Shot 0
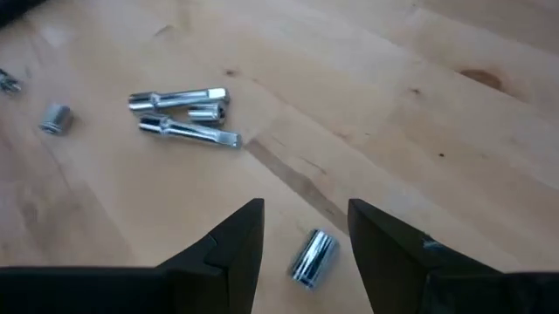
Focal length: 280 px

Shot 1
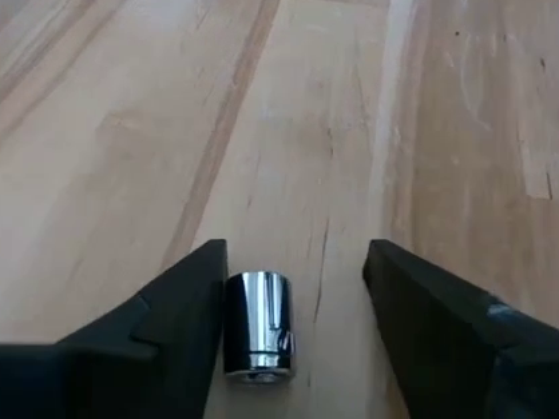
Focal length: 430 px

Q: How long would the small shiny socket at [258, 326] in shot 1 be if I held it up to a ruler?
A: About 0.017 metres.
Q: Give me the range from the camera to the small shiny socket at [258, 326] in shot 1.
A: Roughly 0.070 metres.
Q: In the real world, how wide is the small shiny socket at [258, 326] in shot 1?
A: Approximately 0.011 metres.
